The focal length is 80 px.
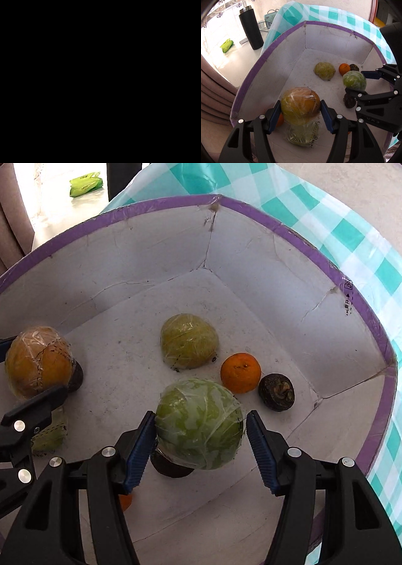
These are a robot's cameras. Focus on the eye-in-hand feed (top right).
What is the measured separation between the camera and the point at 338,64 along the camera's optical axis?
0.240 m

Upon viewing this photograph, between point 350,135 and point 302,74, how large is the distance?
0.225 meters

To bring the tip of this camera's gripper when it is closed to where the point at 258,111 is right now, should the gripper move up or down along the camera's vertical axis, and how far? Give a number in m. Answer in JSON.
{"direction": "down", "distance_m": 0.022}

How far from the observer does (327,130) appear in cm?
15.1

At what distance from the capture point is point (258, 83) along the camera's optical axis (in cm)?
11.8

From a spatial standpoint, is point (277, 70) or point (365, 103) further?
point (277, 70)

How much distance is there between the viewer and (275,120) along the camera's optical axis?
0.083 m

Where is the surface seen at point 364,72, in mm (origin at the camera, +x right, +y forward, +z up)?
(145, 133, 22)

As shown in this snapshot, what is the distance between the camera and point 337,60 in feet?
0.817

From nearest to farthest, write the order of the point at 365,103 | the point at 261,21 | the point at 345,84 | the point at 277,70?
the point at 365,103, the point at 345,84, the point at 277,70, the point at 261,21

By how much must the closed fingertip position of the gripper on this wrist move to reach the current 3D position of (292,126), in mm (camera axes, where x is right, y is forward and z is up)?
(-17, 6, -53)

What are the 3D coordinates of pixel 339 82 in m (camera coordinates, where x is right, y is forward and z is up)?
(0.112, 0.209, 0.001)

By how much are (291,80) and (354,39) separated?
0.814ft

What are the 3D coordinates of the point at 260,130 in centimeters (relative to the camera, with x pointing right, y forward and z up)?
(-3.7, 5.3, -4.3)

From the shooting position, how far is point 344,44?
21.4 centimetres

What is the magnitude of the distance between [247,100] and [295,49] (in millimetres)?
188

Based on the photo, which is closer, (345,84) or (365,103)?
(365,103)

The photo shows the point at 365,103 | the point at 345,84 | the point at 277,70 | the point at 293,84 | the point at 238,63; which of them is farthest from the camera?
the point at 238,63

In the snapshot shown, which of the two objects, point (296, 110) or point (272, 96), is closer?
point (296, 110)

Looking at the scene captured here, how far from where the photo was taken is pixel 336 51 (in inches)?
9.85

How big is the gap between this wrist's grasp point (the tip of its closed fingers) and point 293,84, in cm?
9.1

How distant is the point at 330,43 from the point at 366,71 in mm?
161

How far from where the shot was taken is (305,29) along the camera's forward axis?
0.695ft

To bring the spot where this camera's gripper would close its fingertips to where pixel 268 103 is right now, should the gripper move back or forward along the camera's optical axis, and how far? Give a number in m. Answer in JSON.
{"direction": "forward", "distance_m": 0.032}

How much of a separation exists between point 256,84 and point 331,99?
0.174 meters

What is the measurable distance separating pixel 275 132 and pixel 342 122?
160 mm

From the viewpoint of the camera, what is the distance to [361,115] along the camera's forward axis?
0.228 feet
